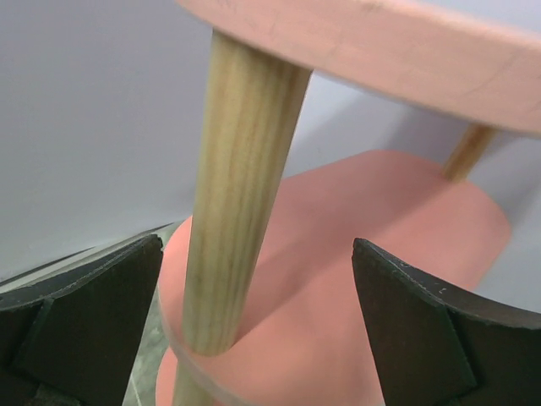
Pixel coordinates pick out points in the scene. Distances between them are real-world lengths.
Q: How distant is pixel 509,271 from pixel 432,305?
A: 47.3 centimetres
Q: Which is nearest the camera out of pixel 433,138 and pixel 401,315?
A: pixel 401,315
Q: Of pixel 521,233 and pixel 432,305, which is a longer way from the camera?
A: pixel 521,233
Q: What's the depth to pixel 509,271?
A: 44.5 centimetres
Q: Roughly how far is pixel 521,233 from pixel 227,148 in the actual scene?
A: 46.9 centimetres
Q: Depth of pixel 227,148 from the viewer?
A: 10.1 centimetres
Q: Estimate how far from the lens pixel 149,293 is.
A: 13.3 centimetres
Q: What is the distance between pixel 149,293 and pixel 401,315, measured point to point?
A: 9.5 centimetres
